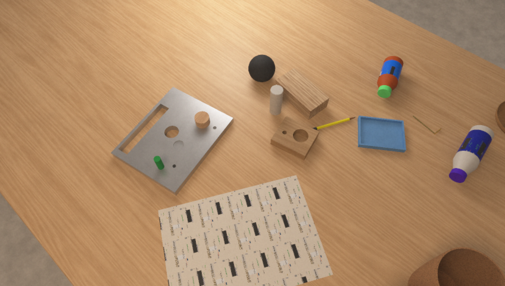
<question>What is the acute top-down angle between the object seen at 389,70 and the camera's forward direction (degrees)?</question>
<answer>Roughly 25 degrees.</answer>
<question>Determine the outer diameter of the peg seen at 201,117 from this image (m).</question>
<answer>Roughly 0.033 m.</answer>
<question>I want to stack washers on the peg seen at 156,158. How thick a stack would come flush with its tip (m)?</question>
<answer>Roughly 0.036 m.</answer>
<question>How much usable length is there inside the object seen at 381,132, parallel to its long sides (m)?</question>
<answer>Roughly 0.095 m.</answer>
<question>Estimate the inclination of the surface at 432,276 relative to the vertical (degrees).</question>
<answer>Roughly 0 degrees.</answer>
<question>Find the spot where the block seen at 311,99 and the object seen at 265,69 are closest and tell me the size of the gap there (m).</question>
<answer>Roughly 0.017 m.</answer>
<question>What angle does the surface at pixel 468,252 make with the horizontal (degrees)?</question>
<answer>Roughly 89 degrees.</answer>
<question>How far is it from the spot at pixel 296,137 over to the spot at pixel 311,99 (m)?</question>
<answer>Roughly 0.098 m.</answer>
